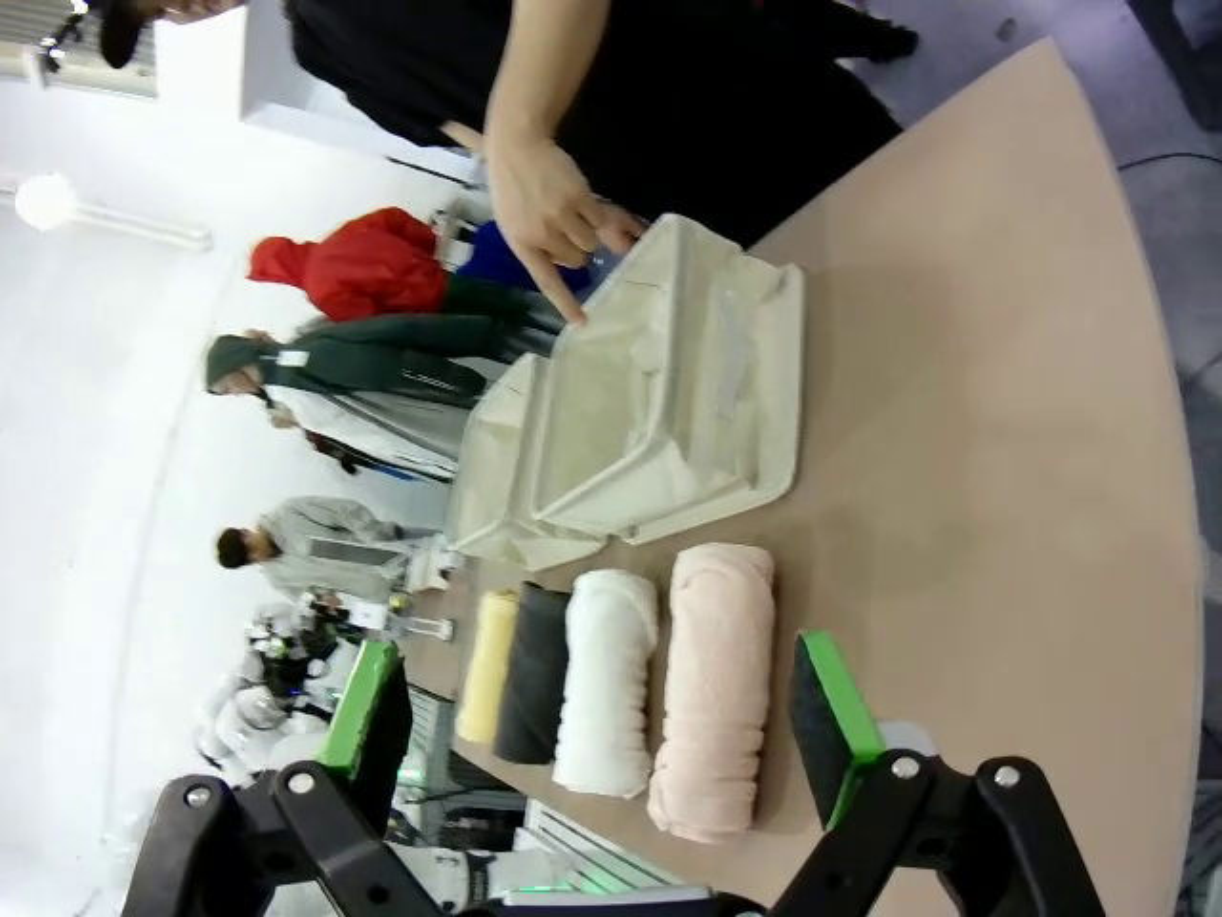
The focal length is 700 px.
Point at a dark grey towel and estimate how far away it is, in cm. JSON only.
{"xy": [527, 721], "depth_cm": 76.2}
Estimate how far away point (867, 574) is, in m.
0.44
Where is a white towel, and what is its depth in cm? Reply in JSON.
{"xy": [613, 610], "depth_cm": 62.7}
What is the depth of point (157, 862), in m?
0.07
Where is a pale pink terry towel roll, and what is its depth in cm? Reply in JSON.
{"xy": [722, 610], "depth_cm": 47.6}
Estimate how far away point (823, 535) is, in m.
0.49
